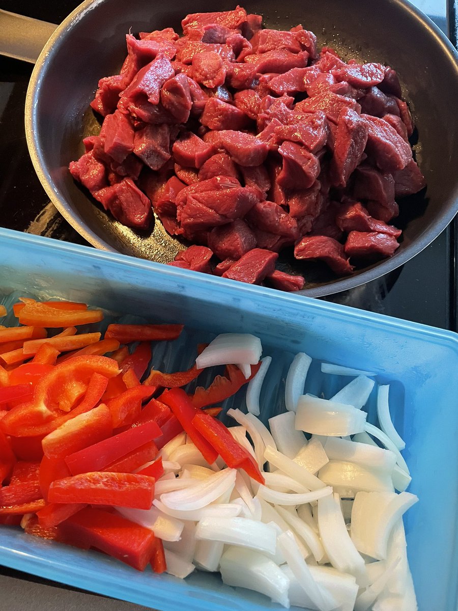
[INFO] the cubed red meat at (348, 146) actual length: 2.0 in
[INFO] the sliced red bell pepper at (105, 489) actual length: 2.1 in
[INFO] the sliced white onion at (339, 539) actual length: 2.1 in
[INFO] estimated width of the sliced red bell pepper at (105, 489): 0.6 in
